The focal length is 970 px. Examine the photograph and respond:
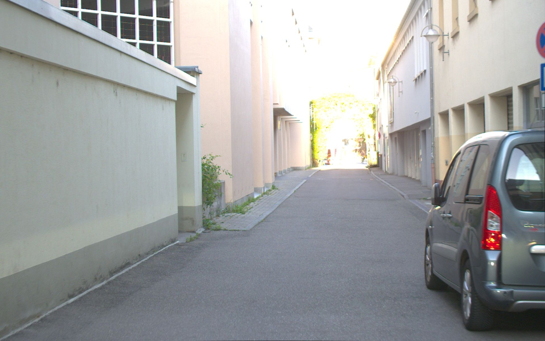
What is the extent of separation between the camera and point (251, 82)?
2771 centimetres

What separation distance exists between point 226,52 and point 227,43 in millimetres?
241

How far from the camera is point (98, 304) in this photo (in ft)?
32.8

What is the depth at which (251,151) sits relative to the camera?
89.7 feet

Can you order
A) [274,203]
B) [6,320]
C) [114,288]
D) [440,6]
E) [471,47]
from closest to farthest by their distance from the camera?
[6,320]
[114,288]
[471,47]
[274,203]
[440,6]

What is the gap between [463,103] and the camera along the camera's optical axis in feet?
89.5

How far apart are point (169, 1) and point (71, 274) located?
1627 cm

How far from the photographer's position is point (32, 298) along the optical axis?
8.61 metres

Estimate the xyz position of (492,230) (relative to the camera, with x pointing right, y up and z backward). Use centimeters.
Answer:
(185, -53, -810)

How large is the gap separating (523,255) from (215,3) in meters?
17.5

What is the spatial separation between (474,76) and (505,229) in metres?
17.8

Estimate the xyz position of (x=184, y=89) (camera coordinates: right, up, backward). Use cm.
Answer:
(-150, 135, -1703)

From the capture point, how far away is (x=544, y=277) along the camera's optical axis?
797 cm

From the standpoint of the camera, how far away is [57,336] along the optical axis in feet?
27.4

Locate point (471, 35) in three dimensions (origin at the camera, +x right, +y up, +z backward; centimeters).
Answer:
(528, 345, -2560)

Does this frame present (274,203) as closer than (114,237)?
No

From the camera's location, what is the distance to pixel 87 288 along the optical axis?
1042cm

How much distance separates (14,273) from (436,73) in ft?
94.5

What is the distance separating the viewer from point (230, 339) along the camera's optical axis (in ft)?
26.9

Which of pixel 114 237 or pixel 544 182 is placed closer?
pixel 544 182

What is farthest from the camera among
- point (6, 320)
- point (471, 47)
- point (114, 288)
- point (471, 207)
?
point (471, 47)

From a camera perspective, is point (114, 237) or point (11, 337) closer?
point (11, 337)

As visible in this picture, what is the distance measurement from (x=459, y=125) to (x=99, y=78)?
1881 centimetres
